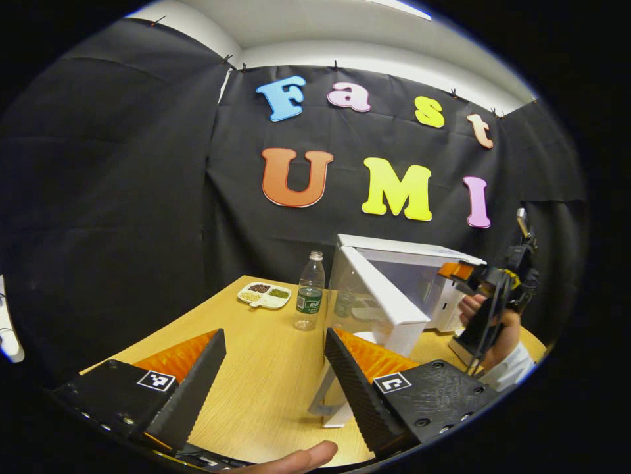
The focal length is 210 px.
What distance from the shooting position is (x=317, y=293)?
464mm

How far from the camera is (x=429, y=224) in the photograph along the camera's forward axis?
0.886 meters

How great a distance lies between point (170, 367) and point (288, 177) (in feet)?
2.920

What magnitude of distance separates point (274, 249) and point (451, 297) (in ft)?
2.290

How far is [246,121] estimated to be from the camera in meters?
0.842

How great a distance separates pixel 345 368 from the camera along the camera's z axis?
9.9cm

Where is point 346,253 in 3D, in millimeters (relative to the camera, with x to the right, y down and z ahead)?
(60, 36, 396)

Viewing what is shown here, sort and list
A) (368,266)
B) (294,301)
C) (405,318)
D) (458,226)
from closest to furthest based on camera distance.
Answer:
(405,318) → (368,266) → (294,301) → (458,226)

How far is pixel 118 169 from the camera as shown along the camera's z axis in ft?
1.434

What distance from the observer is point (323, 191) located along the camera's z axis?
0.883 meters

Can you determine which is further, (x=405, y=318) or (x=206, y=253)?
(x=206, y=253)

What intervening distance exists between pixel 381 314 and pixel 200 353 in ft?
0.439

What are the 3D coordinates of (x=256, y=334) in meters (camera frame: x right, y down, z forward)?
(-0.126, 0.251, 0.417)

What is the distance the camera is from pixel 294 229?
87.9 centimetres

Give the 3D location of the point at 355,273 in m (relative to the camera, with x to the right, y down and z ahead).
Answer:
(0.055, 0.054, 0.272)

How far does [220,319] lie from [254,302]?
0.420ft

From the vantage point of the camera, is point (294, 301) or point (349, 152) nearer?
point (294, 301)

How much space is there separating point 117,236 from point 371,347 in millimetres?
791

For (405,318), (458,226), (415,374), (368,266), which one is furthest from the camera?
(458,226)

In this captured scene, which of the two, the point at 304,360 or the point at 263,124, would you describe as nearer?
the point at 304,360

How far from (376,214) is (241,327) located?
0.727 meters

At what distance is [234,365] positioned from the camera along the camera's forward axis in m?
0.295

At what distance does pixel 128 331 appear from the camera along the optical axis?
0.493 metres
